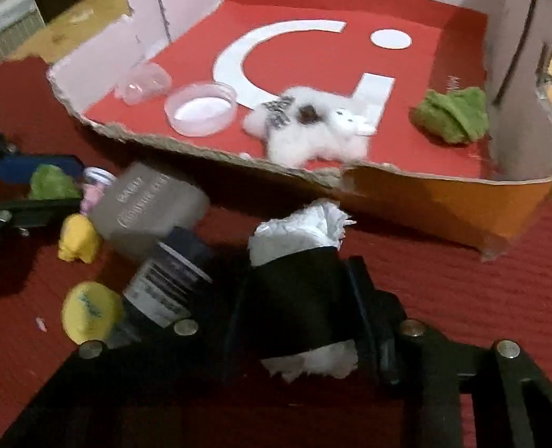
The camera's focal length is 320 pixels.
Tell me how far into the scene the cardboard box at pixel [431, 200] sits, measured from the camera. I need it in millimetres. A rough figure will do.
Approx. 89 mm.
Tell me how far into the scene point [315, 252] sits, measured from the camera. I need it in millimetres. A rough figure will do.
Approx. 108 mm.
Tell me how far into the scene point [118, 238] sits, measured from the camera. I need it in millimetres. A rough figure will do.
Approx. 126 mm.
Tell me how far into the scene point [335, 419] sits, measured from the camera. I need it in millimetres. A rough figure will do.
Approx. 97 mm.
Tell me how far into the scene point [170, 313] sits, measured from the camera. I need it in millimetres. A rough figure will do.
Approx. 101 mm.
